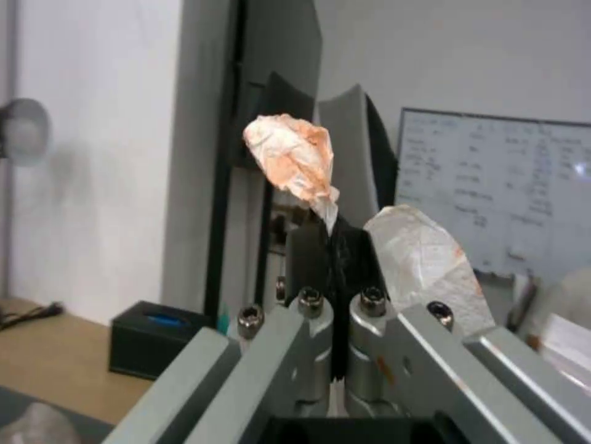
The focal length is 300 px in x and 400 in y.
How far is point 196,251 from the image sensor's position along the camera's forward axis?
0.976 metres

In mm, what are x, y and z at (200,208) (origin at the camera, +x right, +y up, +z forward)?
(-315, 32, 957)

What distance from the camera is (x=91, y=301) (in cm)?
88.1

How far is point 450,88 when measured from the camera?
8.584ft

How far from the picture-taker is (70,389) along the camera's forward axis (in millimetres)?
621

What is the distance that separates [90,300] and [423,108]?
261.1 cm

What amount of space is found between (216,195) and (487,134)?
2.383m

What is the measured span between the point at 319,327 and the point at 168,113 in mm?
813

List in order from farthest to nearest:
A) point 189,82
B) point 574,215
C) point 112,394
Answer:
point 574,215 > point 189,82 > point 112,394

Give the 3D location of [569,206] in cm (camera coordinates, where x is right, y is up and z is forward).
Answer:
(209.0, 9.1, 229.1)

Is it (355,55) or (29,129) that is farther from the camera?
(355,55)

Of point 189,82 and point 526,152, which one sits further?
point 526,152

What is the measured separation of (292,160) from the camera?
5.06 inches

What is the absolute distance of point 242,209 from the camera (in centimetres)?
124.6

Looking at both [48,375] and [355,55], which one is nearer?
[48,375]

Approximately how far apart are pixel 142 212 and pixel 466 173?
8.045 ft

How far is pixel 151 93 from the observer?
79.1 centimetres

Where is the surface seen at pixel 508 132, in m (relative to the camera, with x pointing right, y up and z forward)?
(1.677, 0.534, 2.375)

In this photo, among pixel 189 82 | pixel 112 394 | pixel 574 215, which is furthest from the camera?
pixel 574 215

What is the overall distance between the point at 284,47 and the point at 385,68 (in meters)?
1.928

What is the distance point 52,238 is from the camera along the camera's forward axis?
89.7 centimetres

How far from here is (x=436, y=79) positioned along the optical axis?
2645 mm

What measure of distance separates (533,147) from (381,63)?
1333 mm
